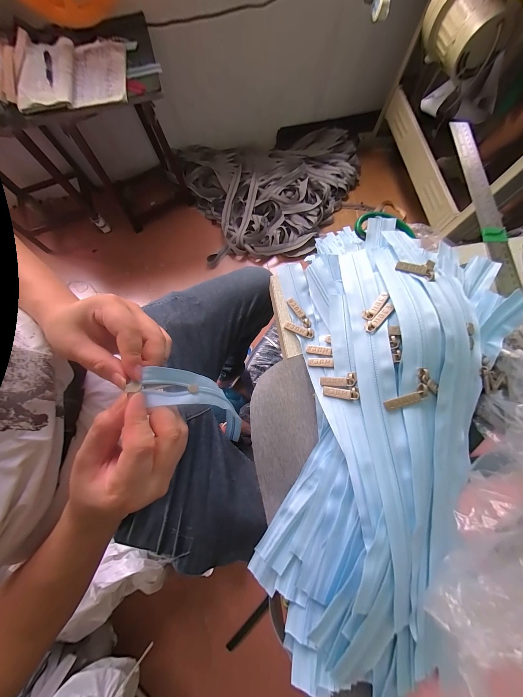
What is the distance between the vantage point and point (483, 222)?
32.5 cm

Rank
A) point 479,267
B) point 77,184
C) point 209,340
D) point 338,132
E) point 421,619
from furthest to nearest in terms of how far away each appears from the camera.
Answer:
1. point 338,132
2. point 77,184
3. point 209,340
4. point 479,267
5. point 421,619

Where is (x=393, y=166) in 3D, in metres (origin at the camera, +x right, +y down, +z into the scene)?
(0.708, -0.975, 1.217)

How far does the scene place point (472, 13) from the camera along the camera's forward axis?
654 millimetres

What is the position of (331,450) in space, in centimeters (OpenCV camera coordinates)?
(7.0, 10.3, 23.0)

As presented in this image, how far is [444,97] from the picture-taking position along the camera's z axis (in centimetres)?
87.9

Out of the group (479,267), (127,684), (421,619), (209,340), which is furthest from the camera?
(127,684)

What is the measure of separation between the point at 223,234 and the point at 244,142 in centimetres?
51.8

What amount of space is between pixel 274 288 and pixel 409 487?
248 mm

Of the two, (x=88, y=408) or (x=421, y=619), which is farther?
(x=88, y=408)

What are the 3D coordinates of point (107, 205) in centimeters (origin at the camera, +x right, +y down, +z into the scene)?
(-74.8, -69.5, 110.3)

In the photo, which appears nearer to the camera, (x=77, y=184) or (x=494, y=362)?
(x=494, y=362)

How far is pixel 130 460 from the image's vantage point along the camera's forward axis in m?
0.18

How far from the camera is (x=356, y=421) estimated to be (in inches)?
8.71

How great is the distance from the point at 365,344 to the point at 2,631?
1.418 feet

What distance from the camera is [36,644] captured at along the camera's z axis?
0.689 feet

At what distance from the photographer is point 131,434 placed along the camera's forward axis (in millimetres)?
187

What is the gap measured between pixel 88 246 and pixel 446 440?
1484mm

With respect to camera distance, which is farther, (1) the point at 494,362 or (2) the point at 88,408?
(2) the point at 88,408

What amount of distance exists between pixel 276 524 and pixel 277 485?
37 mm

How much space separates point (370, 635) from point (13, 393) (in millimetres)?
372

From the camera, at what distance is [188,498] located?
0.38 m

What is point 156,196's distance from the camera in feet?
3.76
